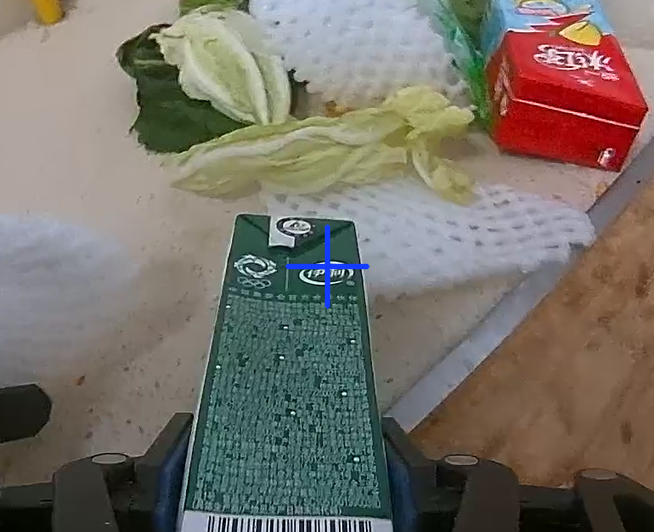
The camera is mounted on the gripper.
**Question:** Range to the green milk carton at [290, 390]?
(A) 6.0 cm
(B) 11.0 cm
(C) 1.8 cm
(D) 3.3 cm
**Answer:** B

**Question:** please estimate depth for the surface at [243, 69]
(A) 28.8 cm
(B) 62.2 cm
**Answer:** A

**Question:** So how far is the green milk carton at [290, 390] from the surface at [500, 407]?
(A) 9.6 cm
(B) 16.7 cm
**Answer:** A

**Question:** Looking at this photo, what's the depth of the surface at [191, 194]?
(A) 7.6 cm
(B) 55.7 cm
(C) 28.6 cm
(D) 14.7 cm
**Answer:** C

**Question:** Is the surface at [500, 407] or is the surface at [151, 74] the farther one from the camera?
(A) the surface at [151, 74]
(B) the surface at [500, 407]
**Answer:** A

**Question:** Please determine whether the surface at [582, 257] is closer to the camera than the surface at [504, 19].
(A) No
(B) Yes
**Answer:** B

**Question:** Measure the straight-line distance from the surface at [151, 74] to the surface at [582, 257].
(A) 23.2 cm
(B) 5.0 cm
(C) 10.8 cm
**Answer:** A

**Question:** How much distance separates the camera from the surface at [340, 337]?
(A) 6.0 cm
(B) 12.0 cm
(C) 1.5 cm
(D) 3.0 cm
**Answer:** B

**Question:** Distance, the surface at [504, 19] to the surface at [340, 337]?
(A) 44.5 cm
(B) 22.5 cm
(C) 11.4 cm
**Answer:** B

